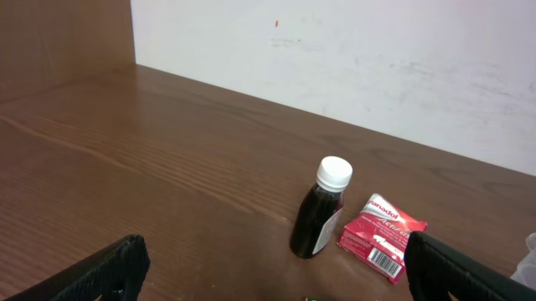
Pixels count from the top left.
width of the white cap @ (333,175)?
Maybe 0.028 m.
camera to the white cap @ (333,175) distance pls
0.239 m, roughly.
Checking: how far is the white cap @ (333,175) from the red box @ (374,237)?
About 0.100 m, straight-line.
